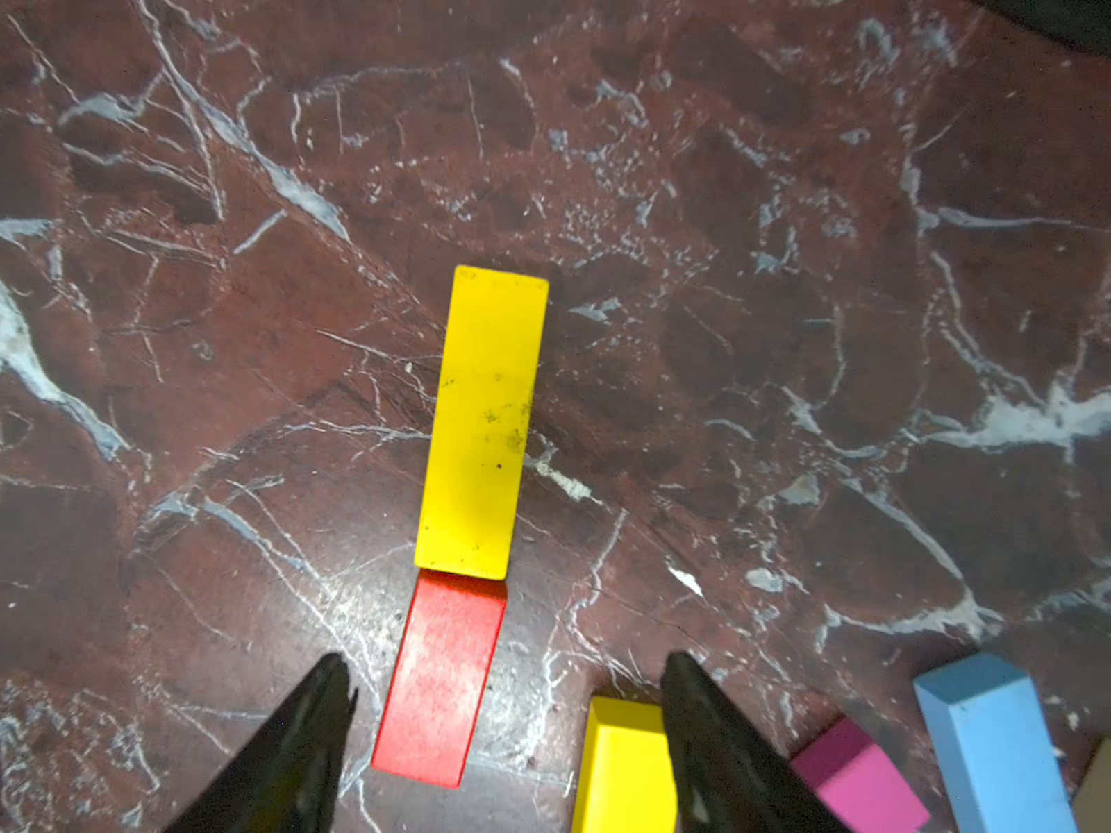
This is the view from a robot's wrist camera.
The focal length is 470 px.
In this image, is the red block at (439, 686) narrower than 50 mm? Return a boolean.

true

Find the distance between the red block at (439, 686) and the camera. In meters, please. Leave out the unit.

0.149

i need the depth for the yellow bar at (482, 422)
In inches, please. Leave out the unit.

5.8

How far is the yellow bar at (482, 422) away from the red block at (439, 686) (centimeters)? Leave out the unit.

8.0

